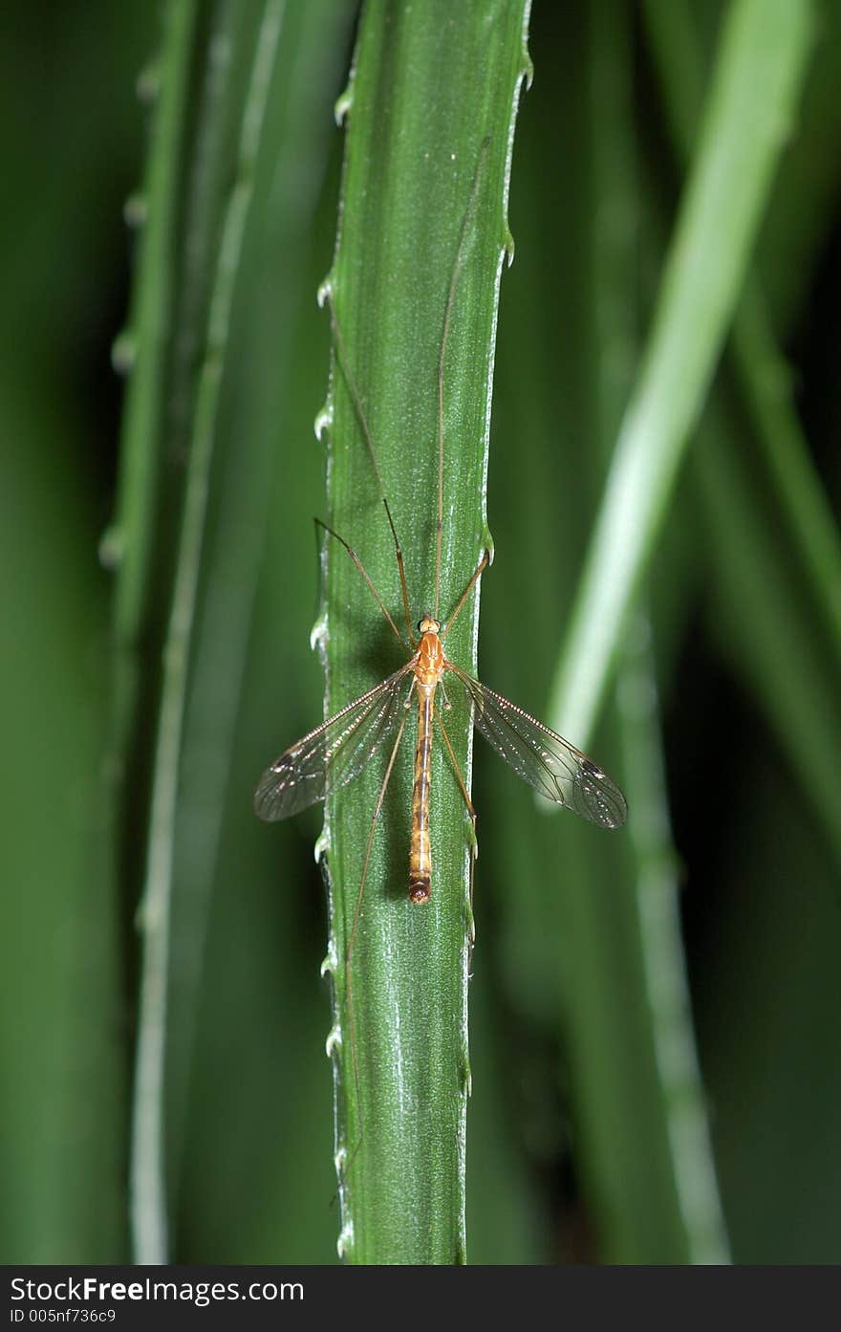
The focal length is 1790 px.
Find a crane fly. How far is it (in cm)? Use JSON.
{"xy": [420, 680], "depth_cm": 10.7}
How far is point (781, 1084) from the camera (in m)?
0.131
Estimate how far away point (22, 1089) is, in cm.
12.7
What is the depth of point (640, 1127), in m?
0.114
